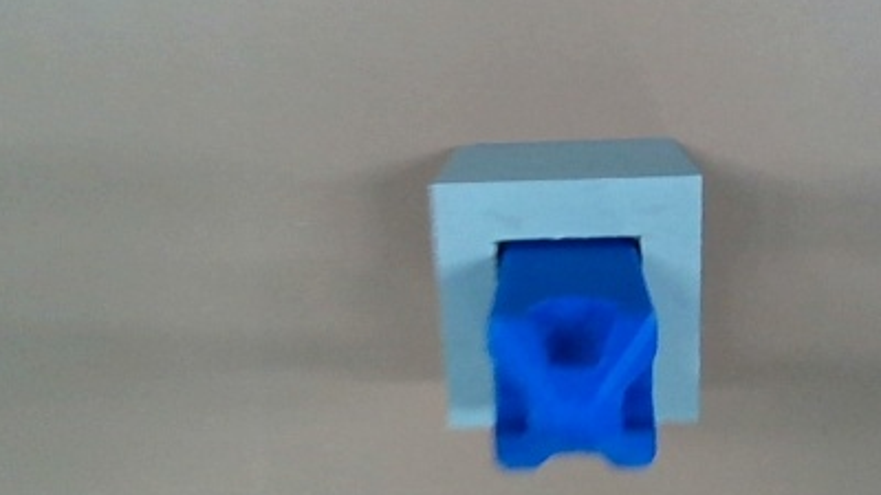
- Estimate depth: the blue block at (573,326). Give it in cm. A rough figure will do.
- 24 cm from the camera.
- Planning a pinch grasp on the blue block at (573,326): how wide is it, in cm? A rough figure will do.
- About 4 cm.
